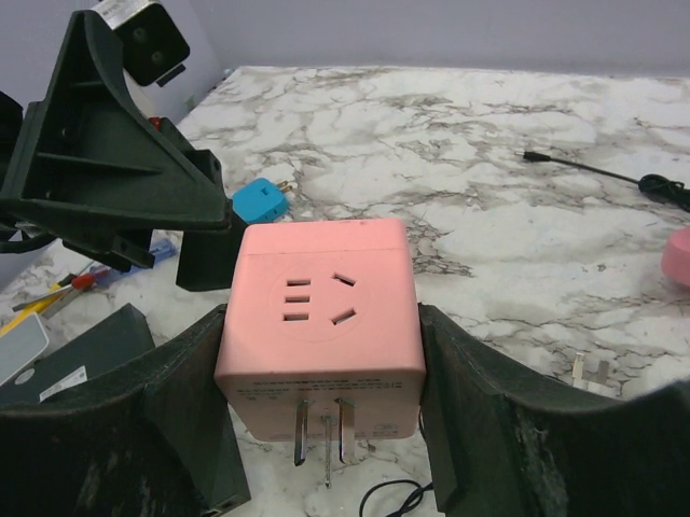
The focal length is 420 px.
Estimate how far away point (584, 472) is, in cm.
5.1
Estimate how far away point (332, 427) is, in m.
0.14
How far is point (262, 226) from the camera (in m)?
0.15
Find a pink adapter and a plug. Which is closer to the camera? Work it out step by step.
Pink adapter: pixel (321, 352), depth: about 11.5 cm
Plug: pixel (260, 201), depth: about 49.1 cm
Depths: 11.5 < 49.1
Closer to the camera: pink adapter
